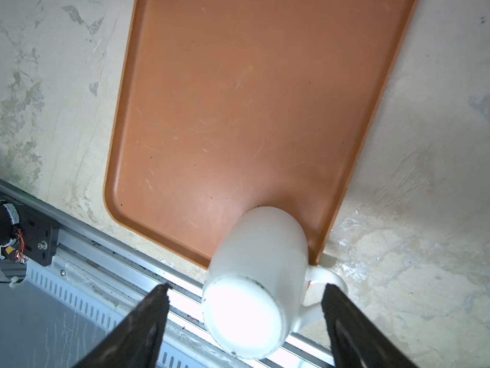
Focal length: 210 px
The lateral correction needed for the orange tray at (254,83) is to the right.
Taken left-right from the claw, the mug at (260,274) is located 10 millimetres to the right.
In the tool frame, the orange tray at (254,83)'s up/down displacement from the approach line is 76 millimetres up.
